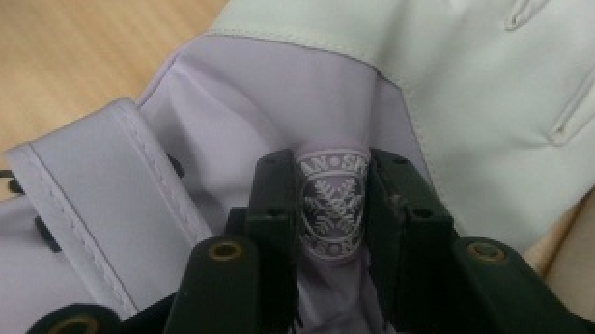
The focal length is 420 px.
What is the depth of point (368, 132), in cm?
12.4
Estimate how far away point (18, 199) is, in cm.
15.0
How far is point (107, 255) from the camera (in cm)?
9.5
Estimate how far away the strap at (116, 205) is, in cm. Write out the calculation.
Physical size ≈ 2.9 cm
Endpoints: (59, 240), (173, 172)
Size in pixels = √((173 - 59)² + (240 - 172)²) = 133 px
Depth = focal length · physical size / size in pixels = 420 · 2.9 / 133 = 9.2 cm
